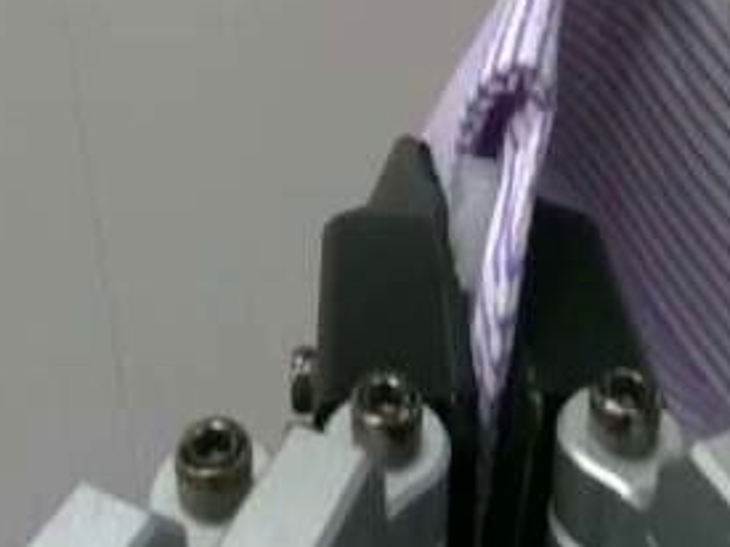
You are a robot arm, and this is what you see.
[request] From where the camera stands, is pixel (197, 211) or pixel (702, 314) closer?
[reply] pixel (702, 314)
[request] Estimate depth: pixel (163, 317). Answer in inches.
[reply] 23.4 in
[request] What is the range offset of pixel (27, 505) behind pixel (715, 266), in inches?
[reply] 15.4 in
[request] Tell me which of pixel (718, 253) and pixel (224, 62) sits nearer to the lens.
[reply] pixel (718, 253)
